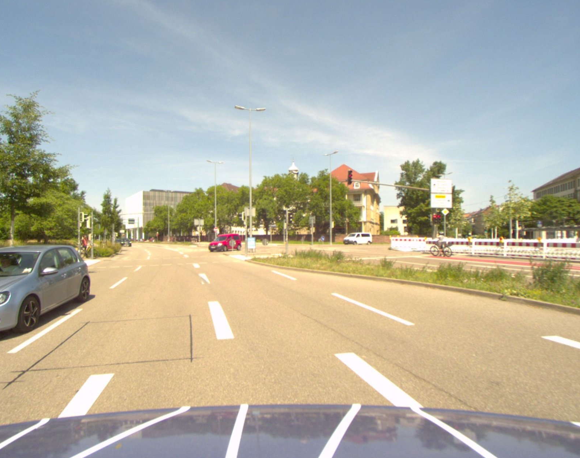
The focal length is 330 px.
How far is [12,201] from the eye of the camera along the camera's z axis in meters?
10.7

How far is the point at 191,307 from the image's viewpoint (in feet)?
25.2

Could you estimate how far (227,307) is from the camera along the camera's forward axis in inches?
303

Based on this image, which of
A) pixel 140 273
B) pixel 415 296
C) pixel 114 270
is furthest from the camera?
pixel 114 270

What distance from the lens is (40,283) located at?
5.55 metres

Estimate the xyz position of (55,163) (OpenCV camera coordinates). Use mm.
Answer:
(-8915, -2482, 11482)

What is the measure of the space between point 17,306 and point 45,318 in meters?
1.02

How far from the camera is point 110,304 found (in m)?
7.91

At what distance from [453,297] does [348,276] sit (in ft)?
12.0

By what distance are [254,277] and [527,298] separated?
8080mm

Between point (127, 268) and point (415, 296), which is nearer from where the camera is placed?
point (415, 296)

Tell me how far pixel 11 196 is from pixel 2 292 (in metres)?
7.94

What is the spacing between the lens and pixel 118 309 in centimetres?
742

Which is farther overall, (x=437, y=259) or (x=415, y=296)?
(x=437, y=259)

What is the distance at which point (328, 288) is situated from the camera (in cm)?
1004

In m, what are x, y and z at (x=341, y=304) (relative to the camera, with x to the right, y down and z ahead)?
(1.09, 1.75, 7.80)

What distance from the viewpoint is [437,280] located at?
1061cm

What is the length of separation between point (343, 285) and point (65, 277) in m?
7.70

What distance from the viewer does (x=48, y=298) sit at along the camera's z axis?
5.75 meters

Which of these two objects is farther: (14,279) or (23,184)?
(23,184)

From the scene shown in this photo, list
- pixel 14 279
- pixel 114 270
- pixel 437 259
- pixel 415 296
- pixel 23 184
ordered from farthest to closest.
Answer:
pixel 437 259, pixel 114 270, pixel 23 184, pixel 415 296, pixel 14 279

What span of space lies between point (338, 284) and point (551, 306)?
5184 millimetres

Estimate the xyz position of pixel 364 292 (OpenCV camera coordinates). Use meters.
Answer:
(1.91, 1.75, 9.29)
